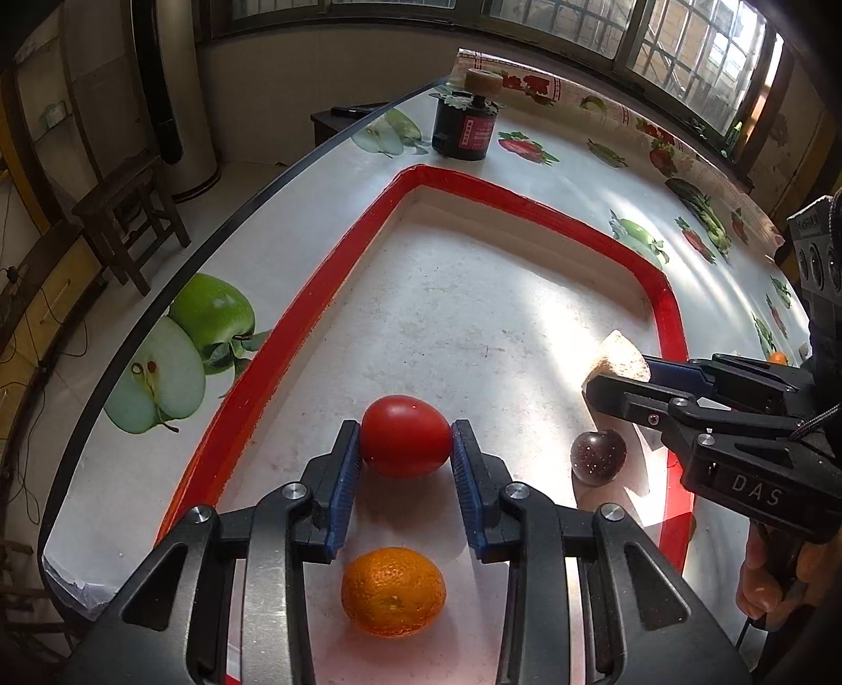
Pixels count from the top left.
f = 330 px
Work out whether the red-rimmed tray at (x=295, y=337) or the orange at (x=392, y=590) is the more distant one. That's the red-rimmed tray.
Report the point-to-point distance between the red-rimmed tray at (x=295, y=337) and the dark plum at (x=599, y=456). Give it in inches. Around 5 inches, point to point.
Does a 2 inches opening suffice to grasp the red tomato at (x=406, y=440) across its width? Answer yes or no. yes
